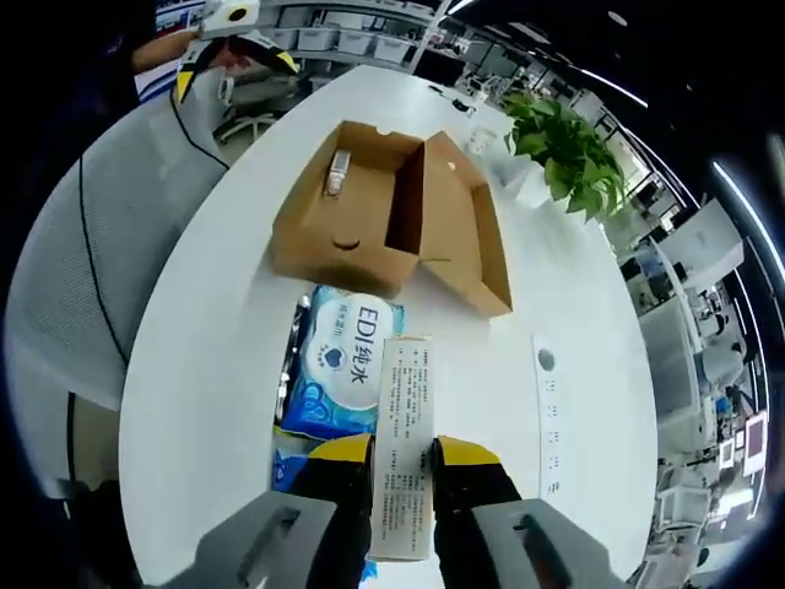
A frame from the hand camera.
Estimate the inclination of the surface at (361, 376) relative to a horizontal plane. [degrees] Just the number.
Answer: 7
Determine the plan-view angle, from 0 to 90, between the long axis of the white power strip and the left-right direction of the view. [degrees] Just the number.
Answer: 88
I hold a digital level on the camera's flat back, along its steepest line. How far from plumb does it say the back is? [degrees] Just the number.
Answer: 56
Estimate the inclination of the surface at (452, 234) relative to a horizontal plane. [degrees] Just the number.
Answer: 35
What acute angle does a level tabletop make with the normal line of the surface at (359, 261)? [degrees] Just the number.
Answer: 1
